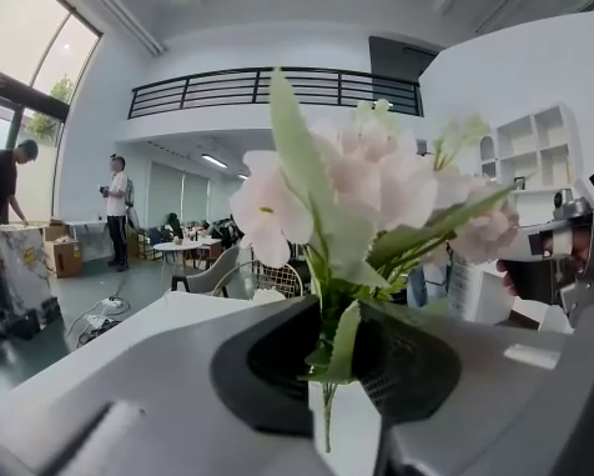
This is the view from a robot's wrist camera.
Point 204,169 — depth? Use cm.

607.9 centimetres

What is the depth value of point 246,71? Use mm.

2803 millimetres

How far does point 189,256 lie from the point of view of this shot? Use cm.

340.9 centimetres

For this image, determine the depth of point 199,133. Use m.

3.047 metres

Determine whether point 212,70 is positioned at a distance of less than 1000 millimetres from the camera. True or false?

false

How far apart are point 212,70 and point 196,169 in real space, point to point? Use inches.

147.4 inches

